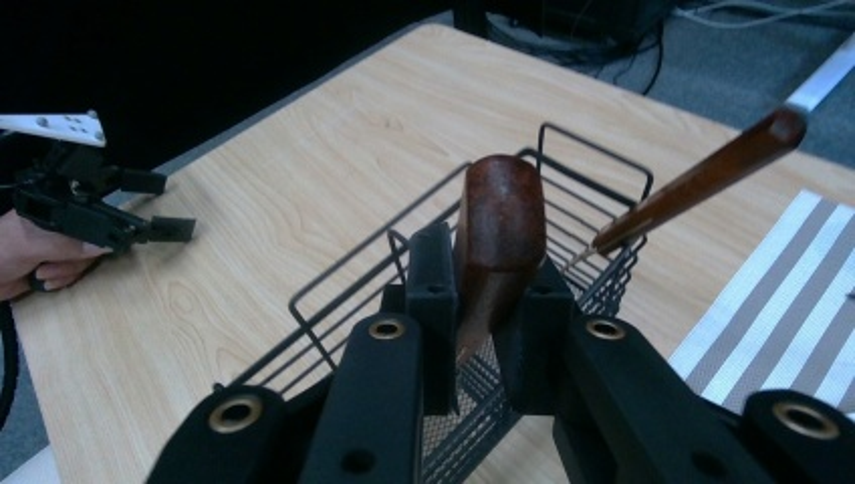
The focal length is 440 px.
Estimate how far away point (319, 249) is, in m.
0.401
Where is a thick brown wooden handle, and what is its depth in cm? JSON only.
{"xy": [773, 136], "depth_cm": 12.9}
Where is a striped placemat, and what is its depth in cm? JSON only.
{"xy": [771, 339], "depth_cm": 29.0}
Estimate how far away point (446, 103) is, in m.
0.511
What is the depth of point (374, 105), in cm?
53.1
